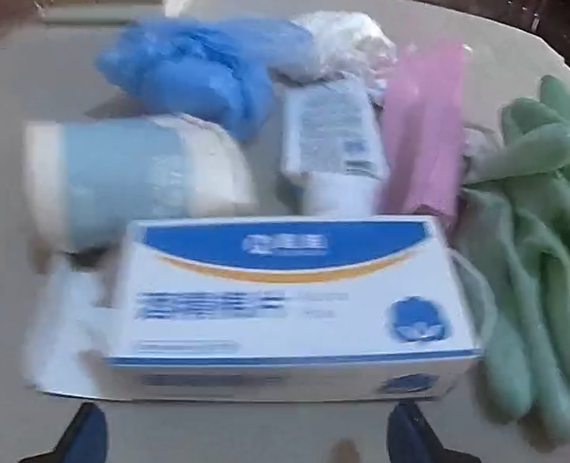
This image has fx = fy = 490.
- farthest of the spot at (225, 159) and the spot at (293, 394): the spot at (225, 159)
- the box near (287, 311) distance from viewpoint: 13.3 cm
- the spot at (441, 51) / the spot at (367, 34) distance: 4.5 cm
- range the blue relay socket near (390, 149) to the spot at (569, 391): not in view
